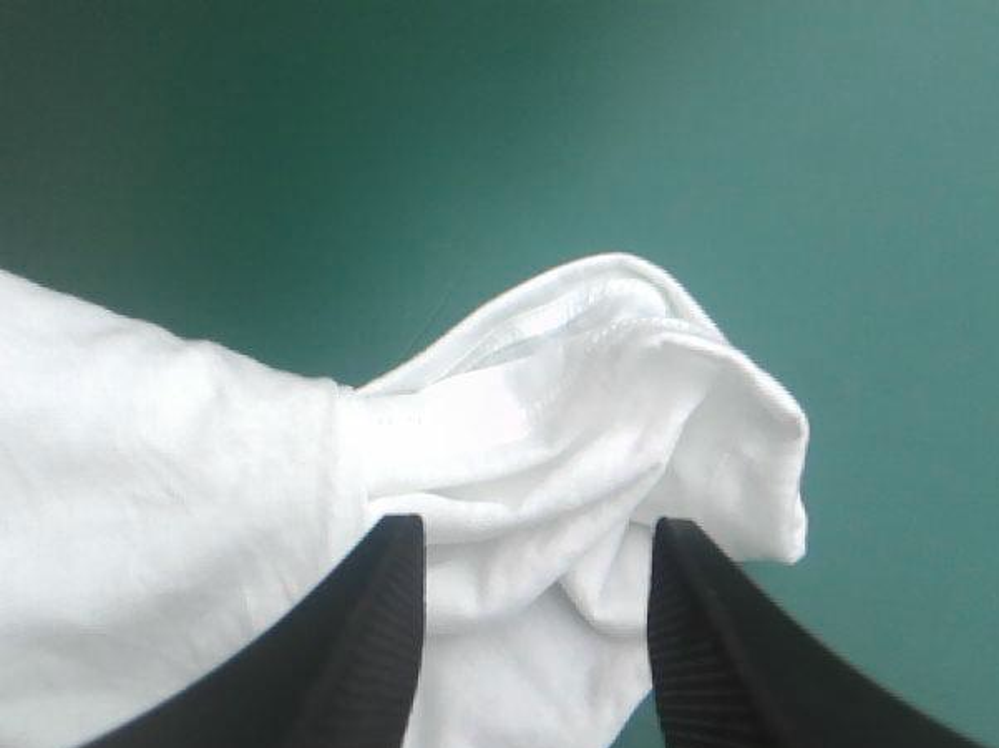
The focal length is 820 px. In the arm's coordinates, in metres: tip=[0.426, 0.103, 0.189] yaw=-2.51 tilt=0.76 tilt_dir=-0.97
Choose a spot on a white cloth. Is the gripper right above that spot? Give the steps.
White cloth: pixel (186, 485)
Going straight down, the gripper lands at: (518, 631)
Error right in the image: about -0.087 m
Error up in the image: about 0.034 m
Image right, in the arm's axes = (cos(yaw), sin(yaw)) = (cos(-2.51), sin(-2.51)) = (-0.807, -0.590)
Image up, in the arm's axes = (-sin(yaw), cos(yaw)) = (0.590, -0.807)
Move = error right * image right + error up * image up = -0.087 * (-0.807, -0.590) + 0.034 * (0.590, -0.807) = (0.090, 0.024) m
Target = tip + move = (0.426, 0.103) + (0.090, 0.024) = (0.516, 0.127) m
Length of the move = sqrt(0.090^2 + 0.024^2) = 0.093 m
Lined up (within 0.02 m)? 0.093 >= 0.02, so no
